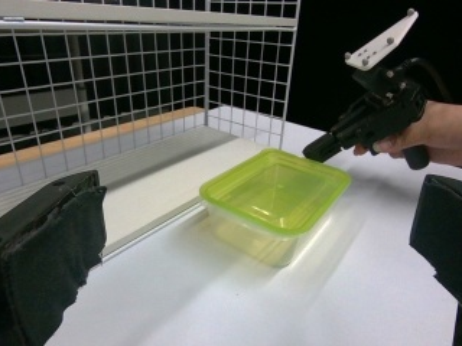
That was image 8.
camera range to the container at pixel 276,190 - 0.387m
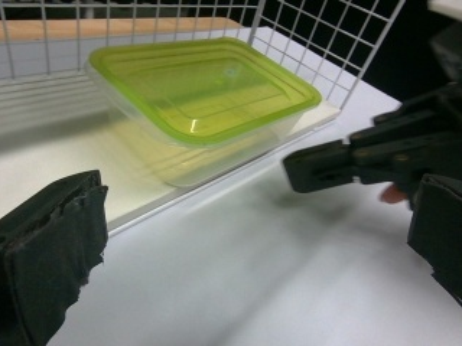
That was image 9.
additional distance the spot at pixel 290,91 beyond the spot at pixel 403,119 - 0.069m
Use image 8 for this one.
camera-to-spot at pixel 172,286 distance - 0.255m
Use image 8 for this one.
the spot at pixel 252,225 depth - 0.267m
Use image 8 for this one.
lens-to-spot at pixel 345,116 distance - 0.382m
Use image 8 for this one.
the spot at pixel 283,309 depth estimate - 0.242m
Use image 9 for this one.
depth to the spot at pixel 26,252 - 0.055m
